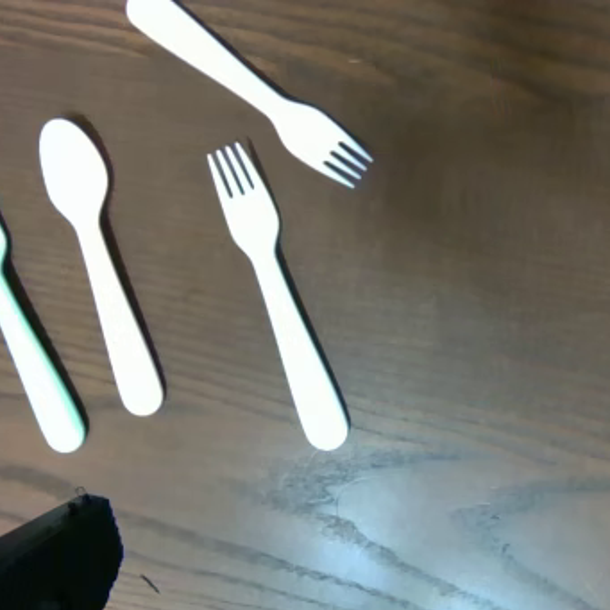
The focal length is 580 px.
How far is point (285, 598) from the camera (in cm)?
30.4
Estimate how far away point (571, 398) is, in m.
0.29
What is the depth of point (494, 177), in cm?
29.4
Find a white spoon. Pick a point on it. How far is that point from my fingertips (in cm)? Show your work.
Where the fingertips would meet: pixel (373, 528), depth ≈ 9.5 cm
White spoon: pixel (76, 176), depth ≈ 30.9 cm
Forward = object depth - fingertip depth = 30.9 - 9.5 = 21.4 cm
Right of the fingertips ≈ -16.2 cm
Down from the fingertips ≈ -11.2 cm
Straight-line distance = √(forward² + right² + down²) = √(21.4² + (-16.2)² + (-11.2)²) = 29.1 cm
